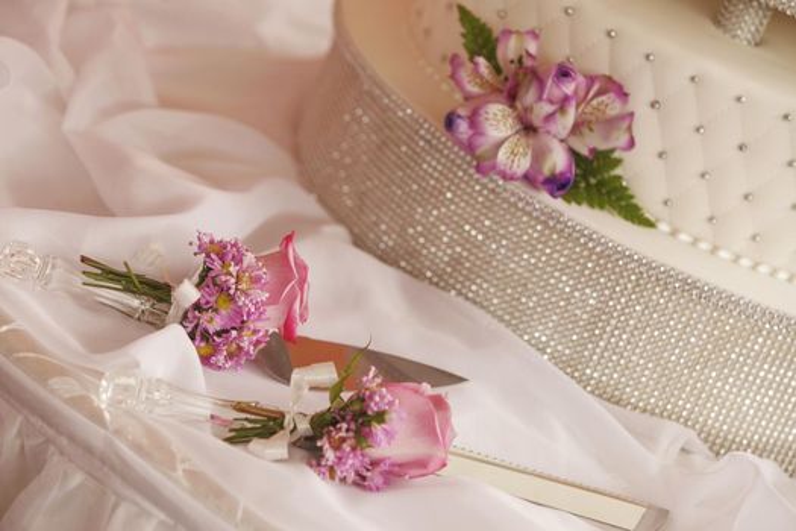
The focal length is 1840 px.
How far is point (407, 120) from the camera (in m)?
1.060
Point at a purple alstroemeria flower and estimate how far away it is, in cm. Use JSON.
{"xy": [523, 131], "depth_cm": 99.7}
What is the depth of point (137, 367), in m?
0.851
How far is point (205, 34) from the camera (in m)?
1.300
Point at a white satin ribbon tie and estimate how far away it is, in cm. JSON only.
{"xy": [291, 414], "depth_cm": 85.1}
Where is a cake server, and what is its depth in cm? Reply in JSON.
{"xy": [340, 357], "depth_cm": 95.3}
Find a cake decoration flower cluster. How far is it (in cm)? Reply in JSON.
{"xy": [367, 433], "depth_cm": 83.2}
